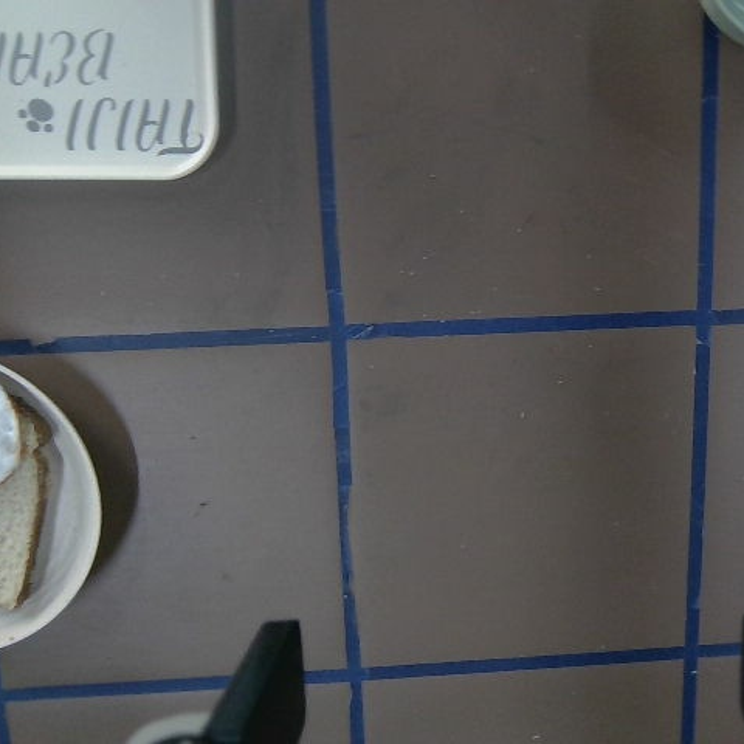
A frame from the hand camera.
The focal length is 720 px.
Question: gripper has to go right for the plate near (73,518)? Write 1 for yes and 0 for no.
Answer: 0

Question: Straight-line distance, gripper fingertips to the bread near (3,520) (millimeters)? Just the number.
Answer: 422

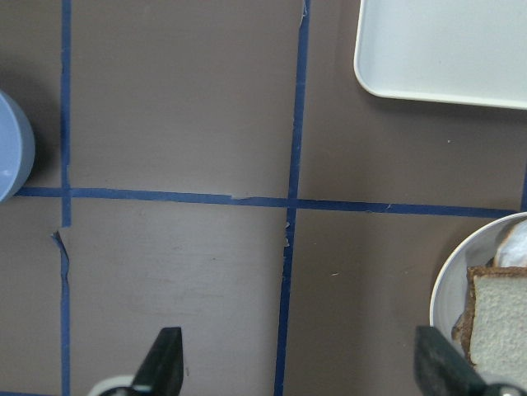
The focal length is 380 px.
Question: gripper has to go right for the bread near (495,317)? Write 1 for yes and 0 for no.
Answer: 1

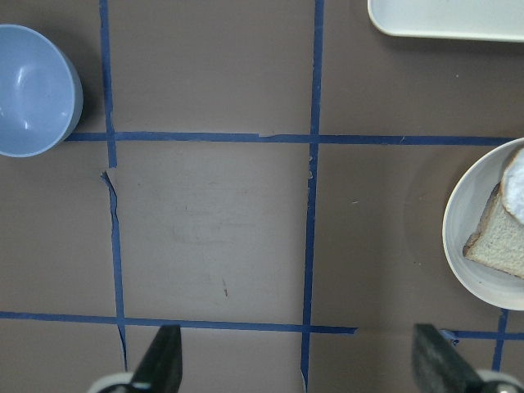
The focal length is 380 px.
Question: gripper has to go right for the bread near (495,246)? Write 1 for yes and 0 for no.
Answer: 1

